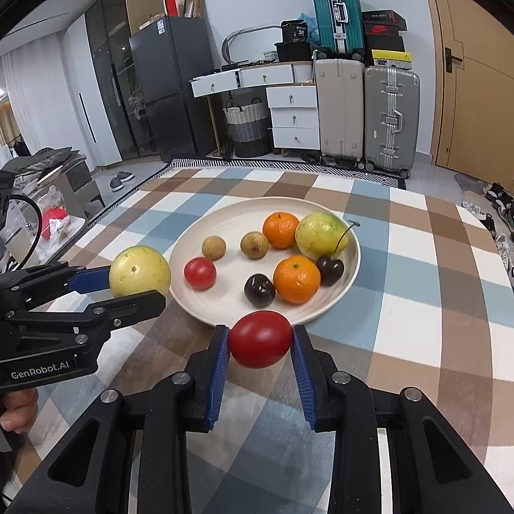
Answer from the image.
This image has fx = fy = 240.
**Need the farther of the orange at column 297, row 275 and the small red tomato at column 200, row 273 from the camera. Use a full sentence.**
Of the orange at column 297, row 275 and the small red tomato at column 200, row 273, the one farther from the camera is the small red tomato.

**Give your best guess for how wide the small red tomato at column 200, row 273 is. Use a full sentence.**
The real-world width of the small red tomato at column 200, row 273 is close to 3.4 cm.

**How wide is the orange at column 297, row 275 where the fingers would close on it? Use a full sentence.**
The breadth of the orange at column 297, row 275 is about 4.3 cm.

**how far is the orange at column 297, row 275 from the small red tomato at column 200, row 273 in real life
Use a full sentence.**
As the crow flies, the small red tomato at column 200, row 273 to the orange at column 297, row 275 is 10.0 cm.

